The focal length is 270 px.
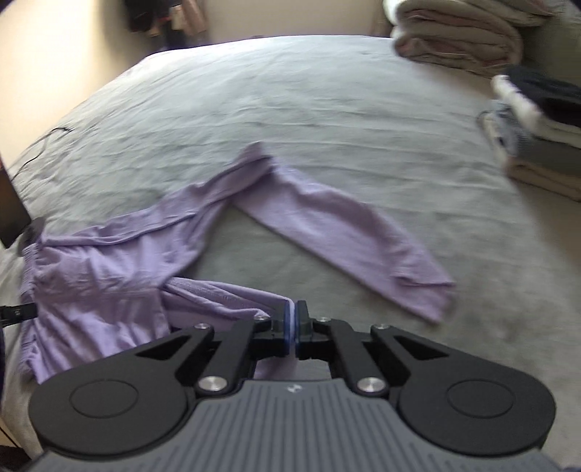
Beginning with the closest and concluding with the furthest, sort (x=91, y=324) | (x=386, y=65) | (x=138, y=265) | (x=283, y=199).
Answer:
(x=91, y=324), (x=138, y=265), (x=283, y=199), (x=386, y=65)

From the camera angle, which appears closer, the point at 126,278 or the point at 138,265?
the point at 126,278

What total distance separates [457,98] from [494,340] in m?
0.55

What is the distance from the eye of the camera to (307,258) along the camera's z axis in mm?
230

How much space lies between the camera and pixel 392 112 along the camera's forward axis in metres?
0.41

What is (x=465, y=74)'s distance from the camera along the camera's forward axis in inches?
24.17

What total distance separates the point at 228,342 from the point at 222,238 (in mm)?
185

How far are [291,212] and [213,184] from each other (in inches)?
3.86

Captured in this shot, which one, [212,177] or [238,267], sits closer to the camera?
[238,267]

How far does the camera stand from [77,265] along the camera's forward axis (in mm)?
217

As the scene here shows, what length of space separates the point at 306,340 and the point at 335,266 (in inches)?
5.30

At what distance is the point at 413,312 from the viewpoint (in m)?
0.19

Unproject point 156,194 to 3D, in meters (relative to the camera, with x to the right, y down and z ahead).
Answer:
(-0.174, -0.059, 0.312)

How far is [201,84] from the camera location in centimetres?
63.1

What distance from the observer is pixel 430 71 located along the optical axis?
0.61m

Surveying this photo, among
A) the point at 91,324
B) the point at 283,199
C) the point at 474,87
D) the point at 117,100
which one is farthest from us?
the point at 117,100

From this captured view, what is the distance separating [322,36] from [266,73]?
2.399 feet

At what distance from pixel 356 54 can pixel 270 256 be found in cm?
85.0

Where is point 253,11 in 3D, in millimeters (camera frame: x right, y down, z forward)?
(-341, -2017, 1711)

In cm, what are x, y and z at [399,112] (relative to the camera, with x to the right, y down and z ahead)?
(19.0, -22.9, 41.3)

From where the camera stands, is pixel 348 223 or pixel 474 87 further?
pixel 474 87

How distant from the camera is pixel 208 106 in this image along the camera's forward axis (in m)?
0.49

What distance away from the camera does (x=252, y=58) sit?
0.77 m
